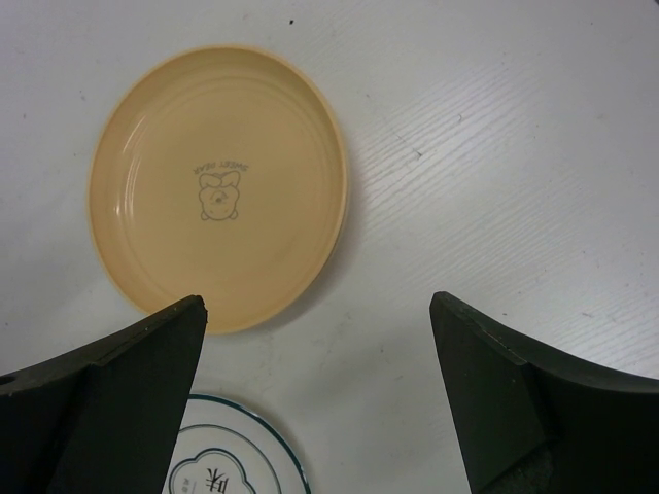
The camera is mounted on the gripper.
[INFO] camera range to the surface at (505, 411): 86 millimetres
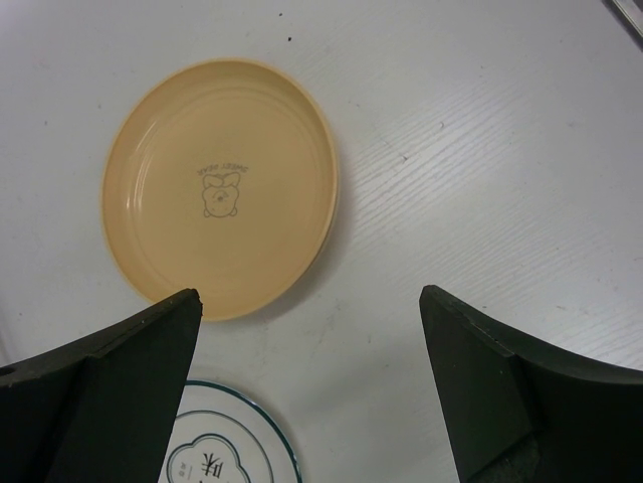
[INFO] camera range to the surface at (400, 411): 300 millimetres
